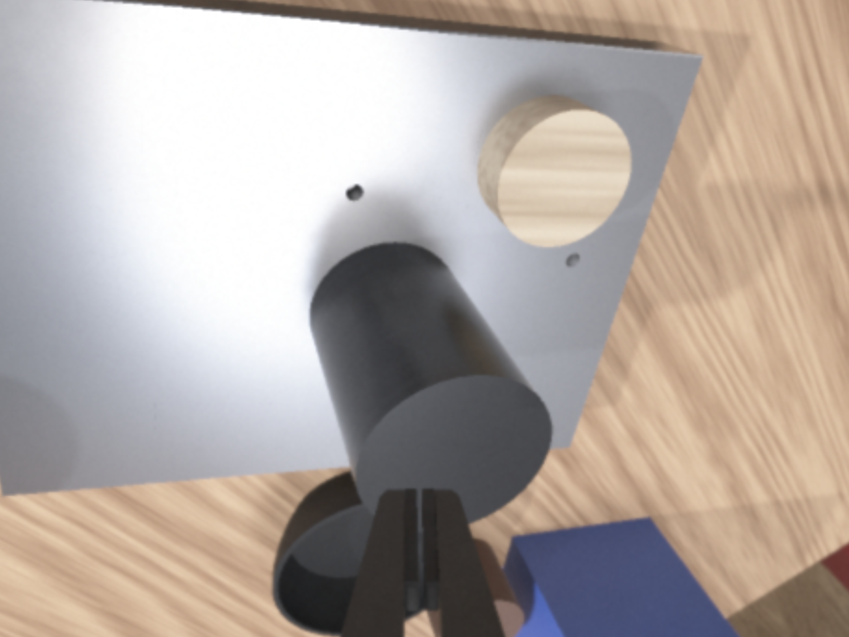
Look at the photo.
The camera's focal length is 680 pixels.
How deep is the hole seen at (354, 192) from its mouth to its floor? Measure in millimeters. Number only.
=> 8
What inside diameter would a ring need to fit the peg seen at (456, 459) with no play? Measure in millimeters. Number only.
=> 40
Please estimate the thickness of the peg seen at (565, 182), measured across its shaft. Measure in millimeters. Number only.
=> 33
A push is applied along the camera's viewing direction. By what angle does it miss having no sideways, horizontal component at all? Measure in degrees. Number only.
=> 37
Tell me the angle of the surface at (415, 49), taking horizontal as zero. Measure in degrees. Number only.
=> 0
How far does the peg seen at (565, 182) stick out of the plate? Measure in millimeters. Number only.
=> 13
